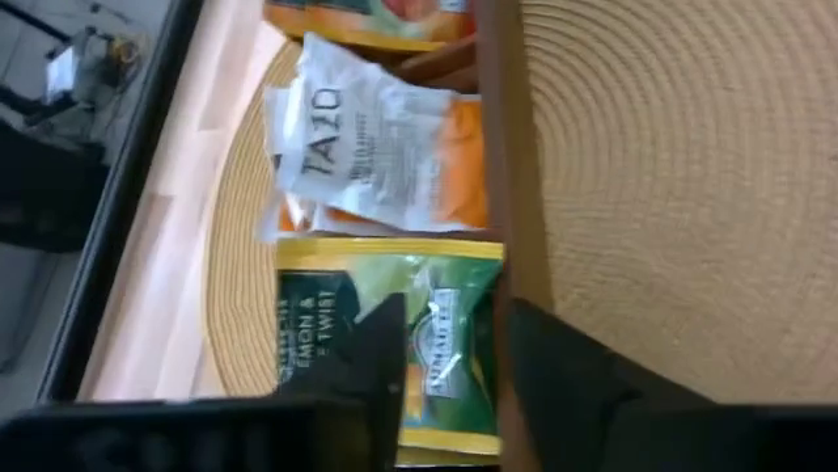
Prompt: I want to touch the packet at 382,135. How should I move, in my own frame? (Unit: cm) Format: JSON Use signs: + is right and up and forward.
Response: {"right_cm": -2.5, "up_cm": 3.8, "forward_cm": 6.3}

